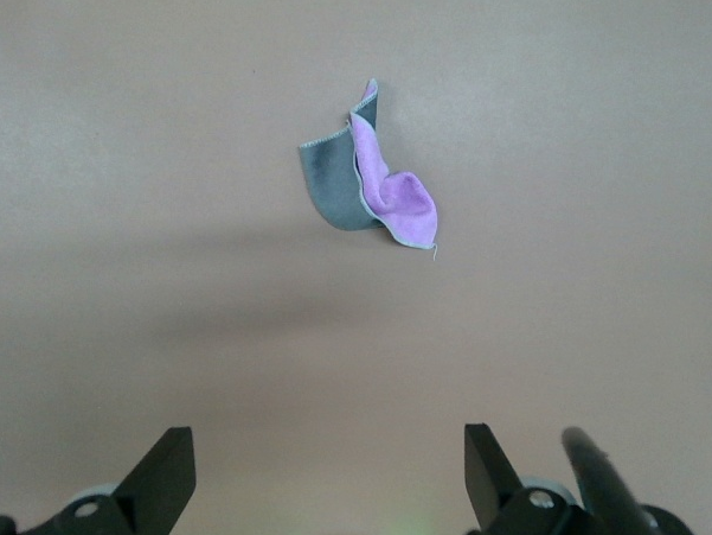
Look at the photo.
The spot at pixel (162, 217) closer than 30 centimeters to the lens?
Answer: no
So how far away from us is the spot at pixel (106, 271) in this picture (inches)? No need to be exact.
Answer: 23 inches
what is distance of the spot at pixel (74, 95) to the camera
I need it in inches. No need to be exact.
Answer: 22 inches
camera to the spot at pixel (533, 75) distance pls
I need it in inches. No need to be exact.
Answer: 21 inches
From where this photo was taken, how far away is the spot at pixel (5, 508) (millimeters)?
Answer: 675 millimeters
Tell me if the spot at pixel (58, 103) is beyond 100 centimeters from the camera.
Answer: no
